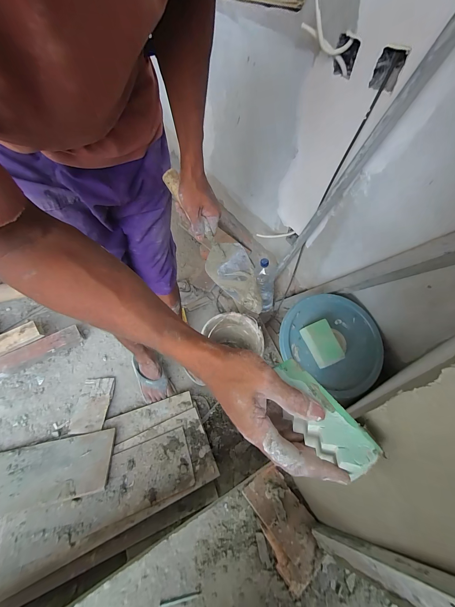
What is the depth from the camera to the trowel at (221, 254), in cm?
51.1
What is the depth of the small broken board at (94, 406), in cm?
91.3
